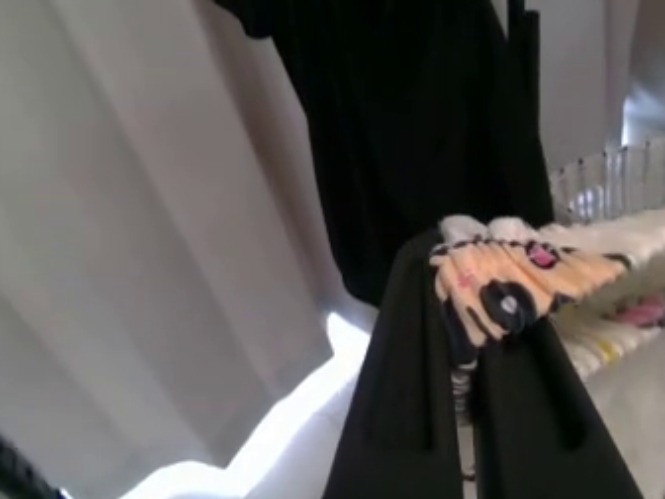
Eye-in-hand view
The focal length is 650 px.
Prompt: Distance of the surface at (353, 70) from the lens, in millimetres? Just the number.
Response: 648

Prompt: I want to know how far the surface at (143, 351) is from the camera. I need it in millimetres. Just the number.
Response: 1143

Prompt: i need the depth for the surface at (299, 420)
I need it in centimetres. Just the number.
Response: 124.8

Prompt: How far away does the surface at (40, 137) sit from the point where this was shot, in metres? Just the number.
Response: 0.901

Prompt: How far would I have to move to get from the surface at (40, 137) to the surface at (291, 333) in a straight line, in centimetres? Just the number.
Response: 63.4

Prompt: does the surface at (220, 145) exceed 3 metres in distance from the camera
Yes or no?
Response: no

